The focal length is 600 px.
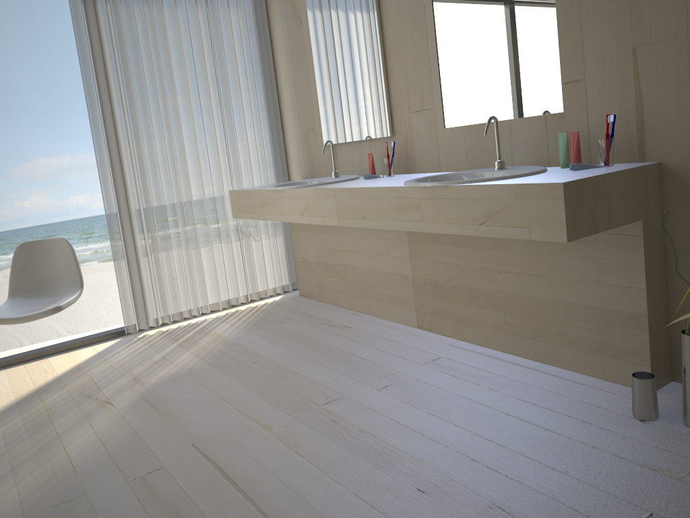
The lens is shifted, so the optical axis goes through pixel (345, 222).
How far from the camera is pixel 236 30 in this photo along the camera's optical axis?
3788 mm

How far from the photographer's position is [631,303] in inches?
80.0

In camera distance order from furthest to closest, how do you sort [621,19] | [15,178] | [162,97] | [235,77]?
[15,178]
[235,77]
[162,97]
[621,19]

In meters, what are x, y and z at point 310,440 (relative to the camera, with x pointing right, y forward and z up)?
(-0.12, 1.99, -0.72)

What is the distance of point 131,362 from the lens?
3.05 metres

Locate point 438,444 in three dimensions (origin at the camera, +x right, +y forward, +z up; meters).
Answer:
(0.29, 1.86, -0.69)

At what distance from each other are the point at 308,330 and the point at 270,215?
2.16 ft

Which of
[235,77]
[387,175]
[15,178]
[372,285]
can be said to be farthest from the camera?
[15,178]

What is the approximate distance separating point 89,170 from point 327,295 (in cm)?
1064

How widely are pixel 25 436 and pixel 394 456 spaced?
147 cm

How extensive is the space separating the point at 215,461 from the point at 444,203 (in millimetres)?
1161

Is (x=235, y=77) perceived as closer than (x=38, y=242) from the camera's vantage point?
No

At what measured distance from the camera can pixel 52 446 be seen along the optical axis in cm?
218

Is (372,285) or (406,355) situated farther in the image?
(372,285)

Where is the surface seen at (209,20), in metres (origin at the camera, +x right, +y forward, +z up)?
(-0.84, 3.70, 1.26)

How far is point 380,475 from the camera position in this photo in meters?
1.73

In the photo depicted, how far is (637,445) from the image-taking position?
172cm

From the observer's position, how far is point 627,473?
5.24 ft

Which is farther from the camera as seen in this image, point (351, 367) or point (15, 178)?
point (15, 178)

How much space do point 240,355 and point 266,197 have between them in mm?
866

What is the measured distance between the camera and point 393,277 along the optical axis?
3120mm

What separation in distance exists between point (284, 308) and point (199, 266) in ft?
1.94

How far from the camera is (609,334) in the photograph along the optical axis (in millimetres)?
2124
